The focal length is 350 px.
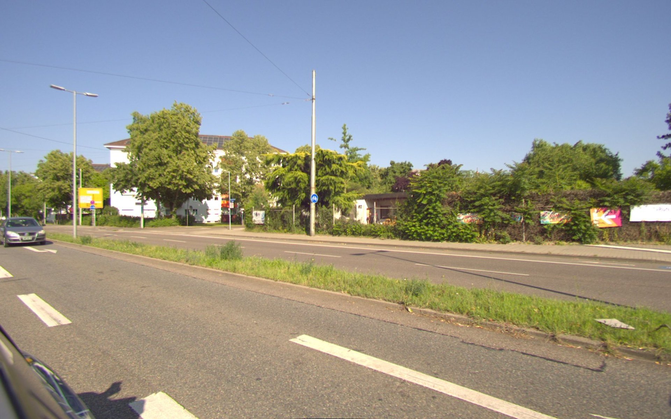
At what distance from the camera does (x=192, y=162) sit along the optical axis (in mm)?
41017

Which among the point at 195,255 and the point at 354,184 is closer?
the point at 195,255

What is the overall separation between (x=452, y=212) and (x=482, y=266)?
28.3ft

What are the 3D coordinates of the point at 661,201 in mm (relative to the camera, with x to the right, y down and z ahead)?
(14290, -280, 15032)

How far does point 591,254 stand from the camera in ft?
39.9

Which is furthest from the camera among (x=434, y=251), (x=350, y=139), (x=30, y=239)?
(x=350, y=139)

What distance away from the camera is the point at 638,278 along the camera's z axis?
764cm

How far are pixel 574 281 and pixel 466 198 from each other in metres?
10.6

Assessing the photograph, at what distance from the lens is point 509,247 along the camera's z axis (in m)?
14.6

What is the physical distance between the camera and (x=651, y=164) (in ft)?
79.9

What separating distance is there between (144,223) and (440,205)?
3992cm

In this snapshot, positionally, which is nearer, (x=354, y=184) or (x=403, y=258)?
(x=403, y=258)

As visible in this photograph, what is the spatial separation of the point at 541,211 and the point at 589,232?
201cm

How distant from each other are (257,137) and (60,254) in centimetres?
4322

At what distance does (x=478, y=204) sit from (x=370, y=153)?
1072 inches

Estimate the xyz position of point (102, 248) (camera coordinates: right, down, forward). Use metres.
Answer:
(-9.73, 1.65, 14.91)

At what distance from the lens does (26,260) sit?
11.9 metres

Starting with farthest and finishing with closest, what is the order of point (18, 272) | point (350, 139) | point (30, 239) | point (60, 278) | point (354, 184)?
point (354, 184)
point (350, 139)
point (30, 239)
point (18, 272)
point (60, 278)

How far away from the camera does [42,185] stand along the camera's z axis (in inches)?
2307

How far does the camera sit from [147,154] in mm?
40627

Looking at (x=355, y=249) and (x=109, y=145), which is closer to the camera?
(x=355, y=249)

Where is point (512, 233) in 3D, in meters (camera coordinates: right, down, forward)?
(8.77, 1.15, 16.75)

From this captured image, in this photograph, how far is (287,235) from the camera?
24.3 m
